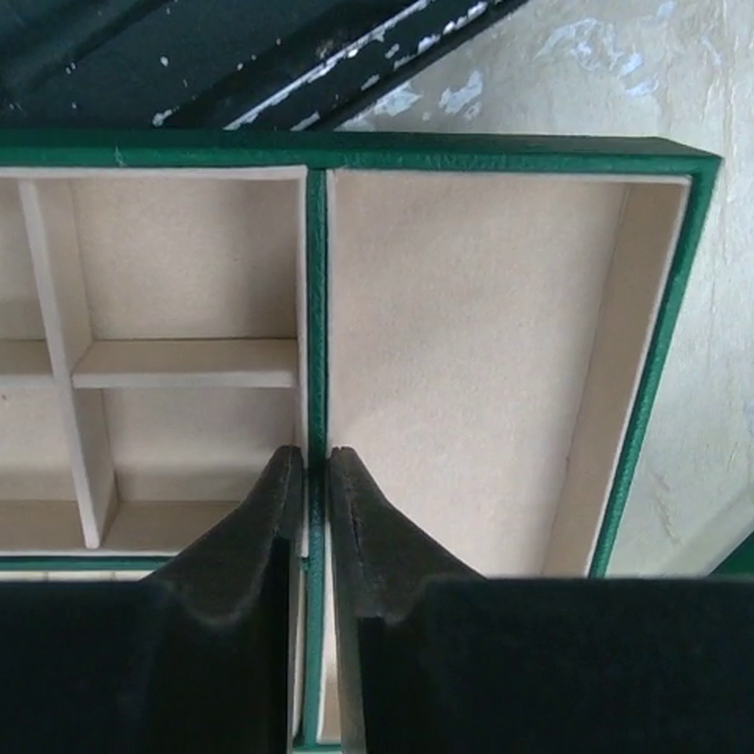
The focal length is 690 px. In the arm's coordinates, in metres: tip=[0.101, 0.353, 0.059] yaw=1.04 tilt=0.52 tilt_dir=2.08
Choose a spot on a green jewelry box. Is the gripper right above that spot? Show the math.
Green jewelry box: pixel (2, 333)
Going straight down, the gripper lands at: (267, 368)
Gap right in the image ~ -0.061 m
Gap up in the image ~ 0.027 m
Image right, in the arm's axes = (cos(yaw), sin(yaw)) = (cos(1.04), sin(1.04)) = (0.506, 0.862)
Image up, in the arm's axes = (-sin(yaw), cos(yaw)) = (-0.862, 0.506)
Move = gap right * image right + gap up * image up = -0.061 * (0.506, 0.862) + 0.027 * (-0.862, 0.506) = (-0.054, -0.039) m
Target = tip + move = (0.101, 0.353) + (-0.054, -0.039) = (0.047, 0.314) m
Length of the move = sqrt((-0.054)**2 + (-0.039)**2) = 0.067 m
Lined up (within 0.02 m)? 0.067 >= 0.02, so no
